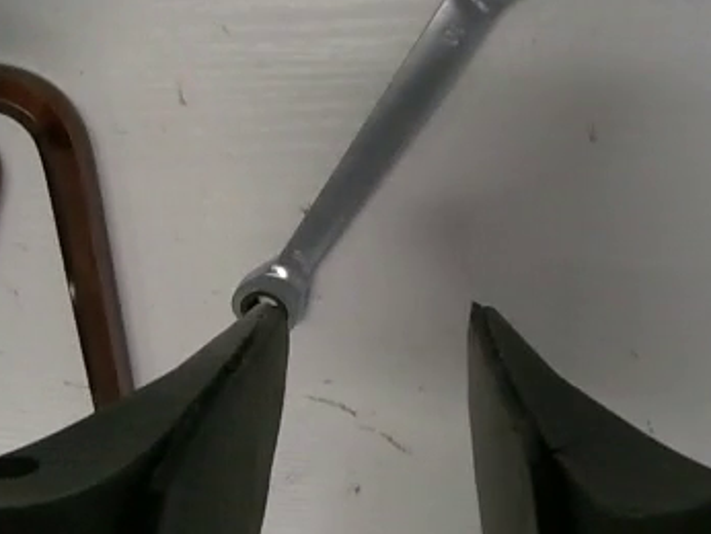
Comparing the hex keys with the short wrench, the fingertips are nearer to the short wrench.
